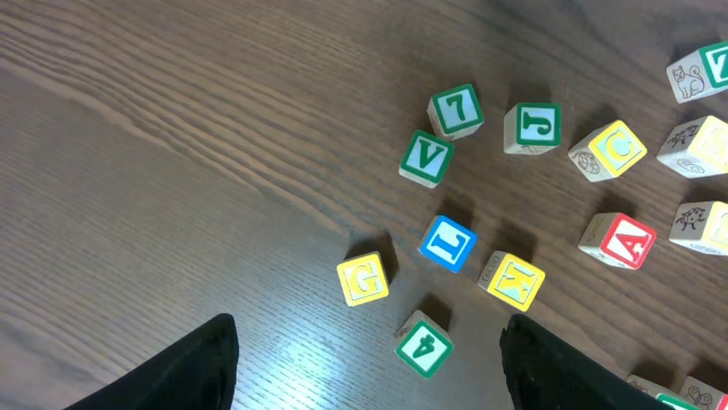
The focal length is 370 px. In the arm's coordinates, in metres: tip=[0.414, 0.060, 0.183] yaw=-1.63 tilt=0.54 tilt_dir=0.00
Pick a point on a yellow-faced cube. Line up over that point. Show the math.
Yellow-faced cube: at (362, 277)
Going straight down, the gripper lands at: (373, 274)
Offset right in the picture ≈ -0.008 m
Offset up in the picture ≈ -0.002 m
Picture right, in the arm's axes = (cos(yaw), sin(yaw)) = (cos(-1.63), sin(-1.63)) = (-0.059, -0.998)
Picture up, in the arm's axes = (-sin(yaw), cos(yaw)) = (0.998, -0.059)
Move = offset right * picture right + offset up * picture up = -0.008 * (-0.059, -0.998) + (-0.002) * (0.998, -0.059) = (-0.002, 0.008) m
Target = tip + move = (0.414, 0.060) + (-0.002, 0.008) = (0.412, 0.068) m
Distance to move = sqrt((-0.002)^2 + 0.008^2) = 0.008 m
Lined up before moving (within 0.02 m)? 0.008 < 0.02, so yes
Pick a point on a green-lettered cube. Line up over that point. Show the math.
Green-lettered cube: at (425, 160)
Going straight down, the gripper lands at: (373, 274)
Offset right in the picture ≈ 0.036 m
Offset up in the picture ≈ 0.079 m
Picture right, in the arm's axes = (cos(yaw), sin(yaw)) = (cos(-1.63), sin(-1.63)) = (-0.059, -0.998)
Picture up, in the arm's axes = (-sin(yaw), cos(yaw)) = (0.998, -0.059)
Move = offset right * picture right + offset up * picture up = 0.036 * (-0.059, -0.998) + 0.079 * (0.998, -0.059) = (0.077, -0.041) m
Target = tip + move = (0.414, 0.060) + (0.077, -0.041) = (0.491, 0.019) m
Distance to move = sqrt(0.077^2 + (-0.041)^2) = 0.087 m
Lined up before moving (within 0.02 m)? 0.087 >= 0.02, so no
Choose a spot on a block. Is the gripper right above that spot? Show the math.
Block: at (610, 149)
Going straight down, the gripper lands at: (373, 274)
Offset right in the picture ≈ 0.161 m
Offset up in the picture ≈ 0.086 m
Picture right, in the arm's axes = (cos(yaw), sin(yaw)) = (cos(-1.63), sin(-1.63)) = (-0.059, -0.998)
Picture up, in the arm's axes = (-sin(yaw), cos(yaw)) = (0.998, -0.059)
Move = offset right * picture right + offset up * picture up = 0.161 * (-0.059, -0.998) + 0.086 * (0.998, -0.059) = (0.076, -0.166) m
Target = tip + move = (0.414, 0.060) + (0.076, -0.166) = (0.490, -0.106) m
Distance to move = sqrt(0.076^2 + (-0.166)^2) = 0.183 m
Lined up (within 0.02 m)? 0.183 >= 0.02, so no
